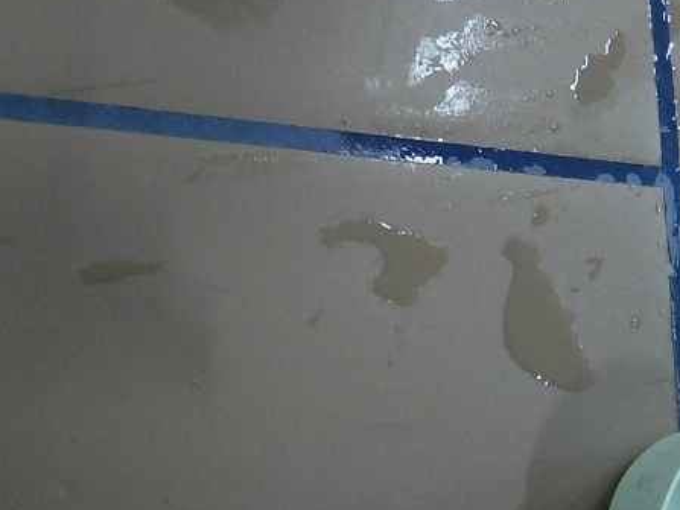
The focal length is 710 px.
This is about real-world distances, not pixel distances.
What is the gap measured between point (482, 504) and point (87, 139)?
0.675 ft

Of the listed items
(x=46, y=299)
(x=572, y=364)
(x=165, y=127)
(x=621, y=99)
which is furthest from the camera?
(x=621, y=99)

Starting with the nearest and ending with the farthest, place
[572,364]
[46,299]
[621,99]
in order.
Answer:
[46,299], [572,364], [621,99]

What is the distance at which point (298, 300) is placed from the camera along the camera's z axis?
27.1 cm

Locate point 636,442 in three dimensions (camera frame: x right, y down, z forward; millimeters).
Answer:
(127, 80, 303)

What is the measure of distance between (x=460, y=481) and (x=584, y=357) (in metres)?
0.077

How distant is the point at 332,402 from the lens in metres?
0.269

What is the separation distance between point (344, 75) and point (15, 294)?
151 mm

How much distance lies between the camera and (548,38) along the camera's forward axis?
321 mm

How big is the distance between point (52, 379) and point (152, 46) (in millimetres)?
128

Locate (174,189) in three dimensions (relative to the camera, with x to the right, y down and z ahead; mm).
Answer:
(-62, -24, 265)

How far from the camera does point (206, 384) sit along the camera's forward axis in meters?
0.257

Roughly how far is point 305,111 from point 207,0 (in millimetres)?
58

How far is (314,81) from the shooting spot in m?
0.286

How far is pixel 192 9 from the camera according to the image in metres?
0.277

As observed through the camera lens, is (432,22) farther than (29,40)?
Yes

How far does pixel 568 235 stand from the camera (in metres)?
0.309

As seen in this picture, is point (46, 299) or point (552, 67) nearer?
point (46, 299)

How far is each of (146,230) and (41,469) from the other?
0.292ft

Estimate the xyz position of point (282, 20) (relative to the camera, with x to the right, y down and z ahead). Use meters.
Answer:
(-0.023, -0.095, 0.287)

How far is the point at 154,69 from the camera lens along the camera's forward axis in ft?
0.883

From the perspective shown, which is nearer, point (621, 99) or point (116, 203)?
point (116, 203)

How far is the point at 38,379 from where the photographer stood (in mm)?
242
